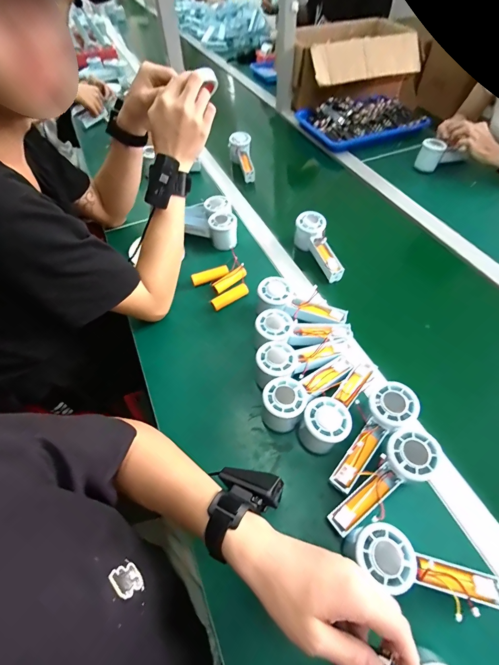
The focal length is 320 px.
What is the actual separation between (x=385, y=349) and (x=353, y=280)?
9.88 inches

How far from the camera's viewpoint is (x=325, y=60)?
935 millimetres

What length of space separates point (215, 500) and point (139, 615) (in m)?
0.10

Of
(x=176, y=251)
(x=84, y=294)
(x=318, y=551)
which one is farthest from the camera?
(x=176, y=251)

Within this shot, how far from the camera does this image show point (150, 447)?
1.197 ft

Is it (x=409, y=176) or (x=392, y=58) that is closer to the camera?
(x=409, y=176)

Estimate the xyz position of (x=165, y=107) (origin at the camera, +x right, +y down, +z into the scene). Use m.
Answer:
(-0.118, -0.313, 0.444)

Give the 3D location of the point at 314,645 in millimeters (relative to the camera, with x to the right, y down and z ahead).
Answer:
(50, 240, 244)

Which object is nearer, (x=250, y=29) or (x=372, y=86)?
(x=372, y=86)

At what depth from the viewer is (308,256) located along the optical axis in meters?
0.69

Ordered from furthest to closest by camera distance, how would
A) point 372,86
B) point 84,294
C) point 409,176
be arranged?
point 372,86 → point 409,176 → point 84,294

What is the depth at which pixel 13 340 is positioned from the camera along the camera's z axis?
0.48 metres

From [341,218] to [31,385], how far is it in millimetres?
981

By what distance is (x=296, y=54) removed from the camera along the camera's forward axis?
0.97m

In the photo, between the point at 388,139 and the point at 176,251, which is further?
the point at 388,139

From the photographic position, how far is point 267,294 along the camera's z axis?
1.707ft

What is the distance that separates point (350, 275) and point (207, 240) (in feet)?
1.84

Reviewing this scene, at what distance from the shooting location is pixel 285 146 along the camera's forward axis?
1.25 metres

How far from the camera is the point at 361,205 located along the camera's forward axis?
3.292 ft

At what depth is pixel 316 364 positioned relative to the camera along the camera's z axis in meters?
0.47

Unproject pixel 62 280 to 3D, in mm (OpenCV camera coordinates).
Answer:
(-248, -69, 421)

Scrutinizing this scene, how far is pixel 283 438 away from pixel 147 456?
187 millimetres

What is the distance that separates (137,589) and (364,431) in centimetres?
29.3
